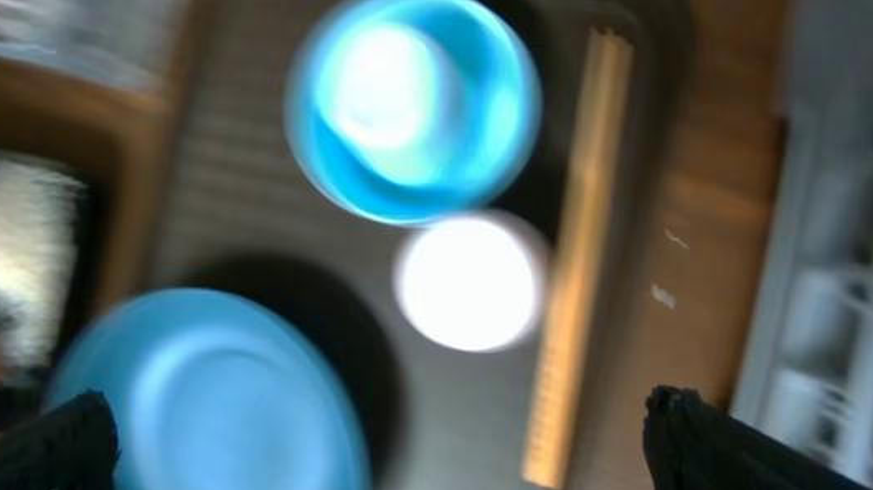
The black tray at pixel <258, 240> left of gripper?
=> yes
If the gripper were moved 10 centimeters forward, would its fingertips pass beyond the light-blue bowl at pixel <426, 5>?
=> no
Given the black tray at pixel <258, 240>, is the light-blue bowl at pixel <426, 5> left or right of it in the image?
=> right
